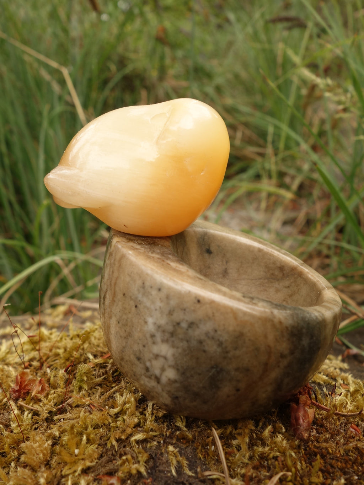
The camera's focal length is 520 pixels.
Side to side, the width of the speckled gray stone located at (214, 320) is about 9 centimeters.
The distance from the camera to the speckled gray stone located at (214, 320) is 18 centimeters.
Of the small twig located at (38, 333) and the dried red leaf located at (301, 417), the more distant from the viewpoint is the small twig.
Side to side, the width of the dried red leaf located at (301, 417) is about 1 centimeter.
Along its longest axis, the small twig located at (38, 333) measures 4 centimeters.
